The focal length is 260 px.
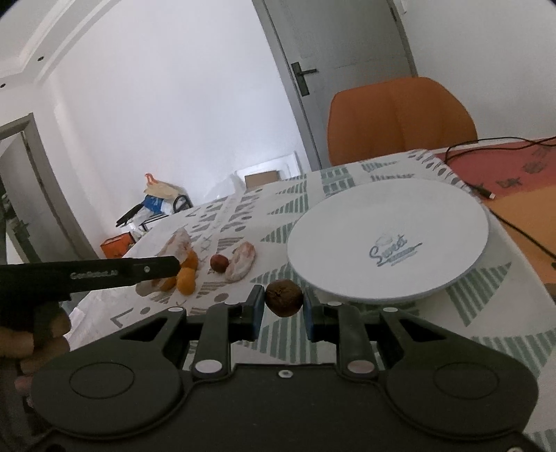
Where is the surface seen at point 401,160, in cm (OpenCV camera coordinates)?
(22.3, -13.3, 45.4)

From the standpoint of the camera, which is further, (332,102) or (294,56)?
(294,56)

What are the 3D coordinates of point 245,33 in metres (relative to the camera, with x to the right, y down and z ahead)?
(-0.259, -1.288, 1.334)

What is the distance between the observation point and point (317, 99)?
151.3cm

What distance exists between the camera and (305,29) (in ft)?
4.210

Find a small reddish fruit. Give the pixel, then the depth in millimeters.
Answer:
(219,263), 325 millimeters

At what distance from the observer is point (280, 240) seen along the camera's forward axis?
13.75 inches

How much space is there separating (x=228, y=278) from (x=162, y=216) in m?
1.808

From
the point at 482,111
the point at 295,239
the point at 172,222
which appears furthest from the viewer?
the point at 482,111

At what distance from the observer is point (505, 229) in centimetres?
21.1

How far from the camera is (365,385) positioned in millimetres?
49

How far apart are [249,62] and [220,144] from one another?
2.034 ft

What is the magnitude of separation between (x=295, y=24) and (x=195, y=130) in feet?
3.347

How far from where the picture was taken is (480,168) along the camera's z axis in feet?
1.149

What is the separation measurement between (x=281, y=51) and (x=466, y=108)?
1139mm

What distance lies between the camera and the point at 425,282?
0.571 ft

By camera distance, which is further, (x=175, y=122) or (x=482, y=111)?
(x=175, y=122)

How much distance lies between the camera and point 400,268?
8.84 inches
